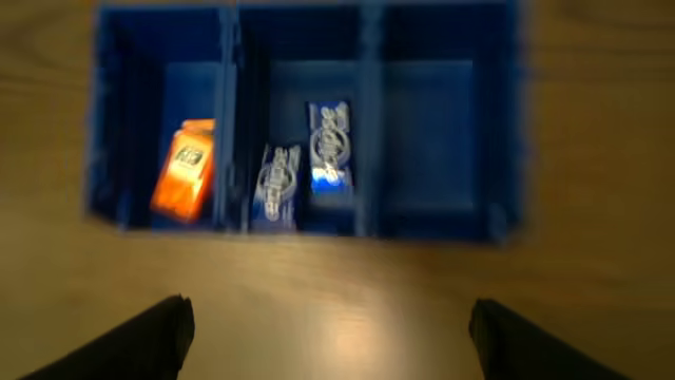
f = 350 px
Work out how far left or right the orange candy is from the claw. Give it in m. A rough figure will do.
0.12 left
After going 0.3 m forward, am I still short of the orange candy? (yes/no)
No
